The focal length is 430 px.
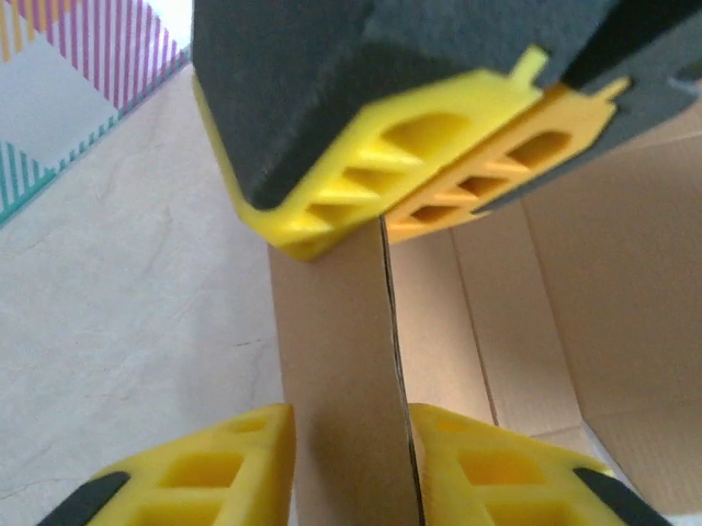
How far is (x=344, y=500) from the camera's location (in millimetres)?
89

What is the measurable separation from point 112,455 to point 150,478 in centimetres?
26.9

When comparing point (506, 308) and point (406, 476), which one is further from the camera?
point (506, 308)

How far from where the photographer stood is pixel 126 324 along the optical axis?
0.316m

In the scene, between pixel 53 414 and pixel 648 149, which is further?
pixel 53 414

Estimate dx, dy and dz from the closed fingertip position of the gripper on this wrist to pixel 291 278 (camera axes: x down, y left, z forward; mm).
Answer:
(-32, 14, 11)

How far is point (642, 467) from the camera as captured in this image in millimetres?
221

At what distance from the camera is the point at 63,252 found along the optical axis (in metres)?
0.358

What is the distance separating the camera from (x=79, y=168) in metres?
0.391

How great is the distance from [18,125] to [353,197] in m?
0.437

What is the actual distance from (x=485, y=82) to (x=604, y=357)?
25.6 centimetres

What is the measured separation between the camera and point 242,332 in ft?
0.958

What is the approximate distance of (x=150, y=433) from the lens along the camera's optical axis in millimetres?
280

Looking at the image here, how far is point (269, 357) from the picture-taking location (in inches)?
11.08

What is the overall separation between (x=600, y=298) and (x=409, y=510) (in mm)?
233

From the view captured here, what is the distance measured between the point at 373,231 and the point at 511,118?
0.097 feet

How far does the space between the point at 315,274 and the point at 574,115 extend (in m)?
0.057

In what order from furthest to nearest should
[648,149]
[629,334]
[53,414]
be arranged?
[53,414], [648,149], [629,334]

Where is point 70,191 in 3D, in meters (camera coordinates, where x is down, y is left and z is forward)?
(-0.066, 0.246, 0.383)

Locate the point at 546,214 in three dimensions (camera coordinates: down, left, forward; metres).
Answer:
(-0.032, -0.128, 0.272)

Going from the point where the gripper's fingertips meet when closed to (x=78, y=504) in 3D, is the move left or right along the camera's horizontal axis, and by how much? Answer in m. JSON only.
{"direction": "left", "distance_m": 0.036}

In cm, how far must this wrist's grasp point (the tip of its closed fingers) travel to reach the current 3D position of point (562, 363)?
20.0

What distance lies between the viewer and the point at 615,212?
0.267m

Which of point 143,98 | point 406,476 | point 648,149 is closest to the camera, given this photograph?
point 406,476

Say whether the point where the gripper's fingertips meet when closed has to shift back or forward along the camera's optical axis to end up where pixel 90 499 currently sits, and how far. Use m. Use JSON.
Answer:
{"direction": "back", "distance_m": 0.035}

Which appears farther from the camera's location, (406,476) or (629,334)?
(629,334)

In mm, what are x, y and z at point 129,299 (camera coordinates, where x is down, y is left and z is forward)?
(27, 162, 324)
